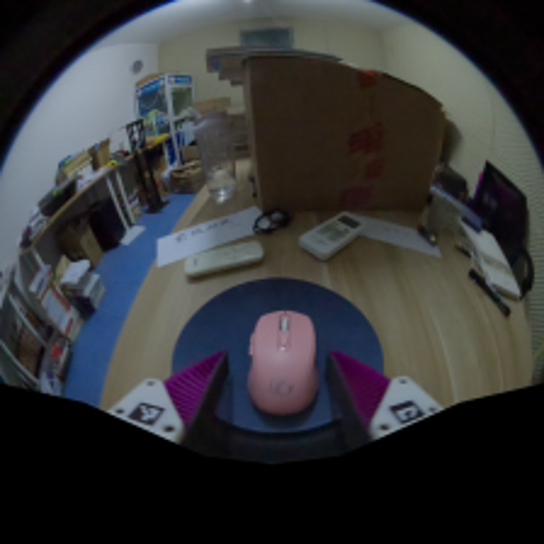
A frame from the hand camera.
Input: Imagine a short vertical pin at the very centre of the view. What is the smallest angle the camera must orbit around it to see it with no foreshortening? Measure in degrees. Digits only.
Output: 45
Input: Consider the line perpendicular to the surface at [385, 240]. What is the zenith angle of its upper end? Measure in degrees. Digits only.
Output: 0
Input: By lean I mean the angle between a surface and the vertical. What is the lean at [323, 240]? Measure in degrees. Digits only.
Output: 87
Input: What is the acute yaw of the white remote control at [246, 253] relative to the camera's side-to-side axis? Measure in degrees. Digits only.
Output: 16
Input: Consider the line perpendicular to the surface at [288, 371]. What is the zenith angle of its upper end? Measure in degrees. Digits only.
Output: 7
